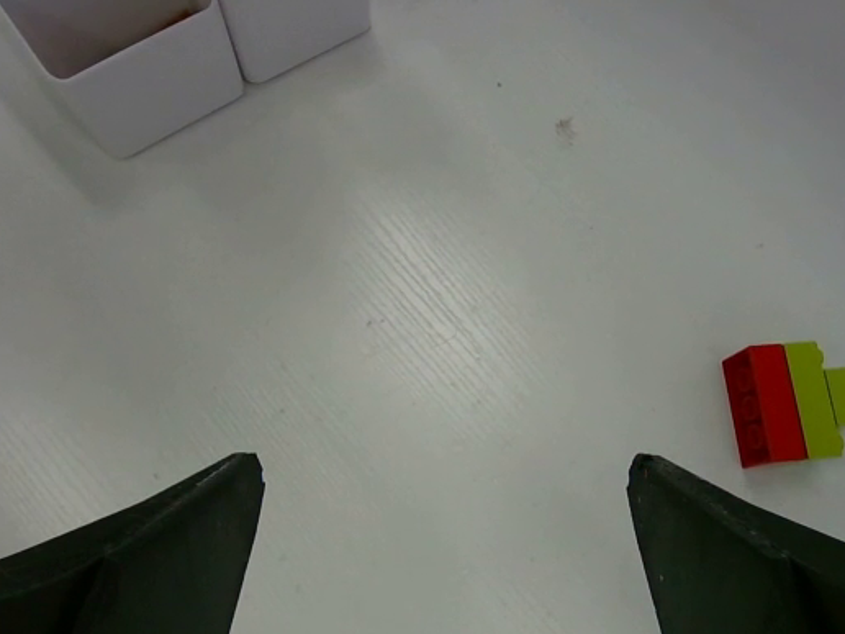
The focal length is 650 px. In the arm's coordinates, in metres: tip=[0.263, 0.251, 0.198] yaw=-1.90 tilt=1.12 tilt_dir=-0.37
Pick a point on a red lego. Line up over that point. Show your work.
Red lego: at (765, 413)
Spot straight below the gripper: (417, 516)
Gap right in the picture ~ 0.179 m
Gap up in the picture ~ 0.051 m
Picture right, in the arm's axes = (cos(yaw), sin(yaw)) = (cos(-1.90), sin(-1.90)) = (-0.323, -0.946)
Picture up, in the arm's axes = (-sin(yaw), cos(yaw)) = (0.946, -0.323)
Move = gap right * picture right + gap up * picture up = 0.179 * (-0.323, -0.946) + 0.051 * (0.946, -0.323) = (-0.010, -0.186) m
Goal = tip + move = (0.263, 0.251) + (-0.010, -0.186) = (0.253, 0.065) m
Distance to move = sqrt((-0.010)**2 + (-0.186)**2) = 0.186 m
Lined up already (within 0.02 m)? 0.186 >= 0.02, so no
